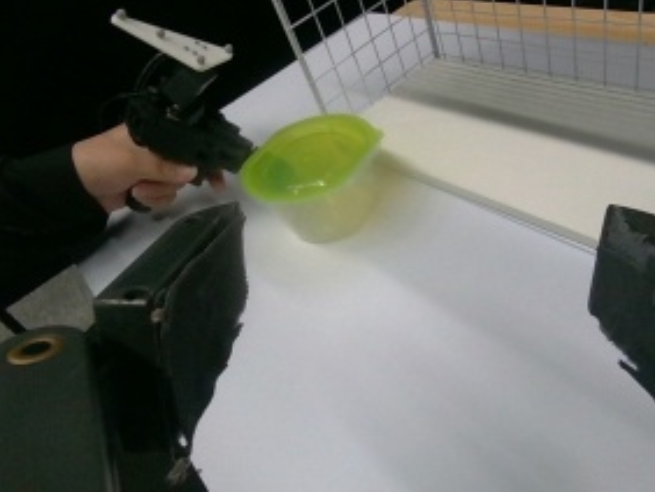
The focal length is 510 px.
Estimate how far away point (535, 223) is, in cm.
33.7
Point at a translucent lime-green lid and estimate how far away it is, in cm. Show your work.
Location: (305, 161)
Edges: (245, 184), (379, 131)
Apparent span = √((379 − 245)² + (184 − 131)²) = 144 px
Actual span ≈ 11.2 cm
Distance from the camera = focal length × actual span / apparent span = 510 × 11.2 / 144 = 39.7 cm
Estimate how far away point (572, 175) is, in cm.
34.9
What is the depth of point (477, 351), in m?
0.287
